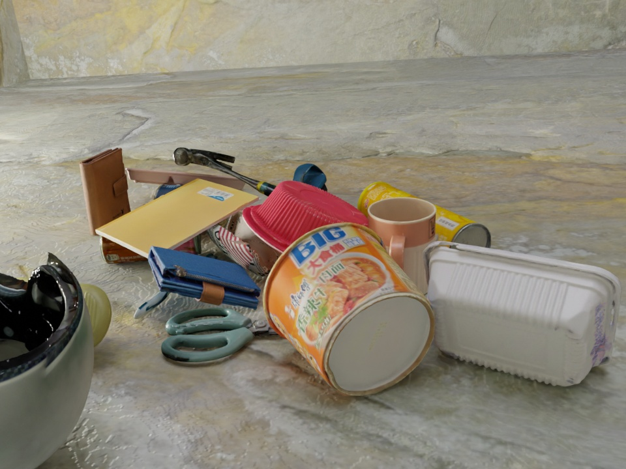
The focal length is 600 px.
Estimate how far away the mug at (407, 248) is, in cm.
74.0
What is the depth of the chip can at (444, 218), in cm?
86.3
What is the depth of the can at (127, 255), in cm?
91.4
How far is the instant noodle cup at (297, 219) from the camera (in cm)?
80.8
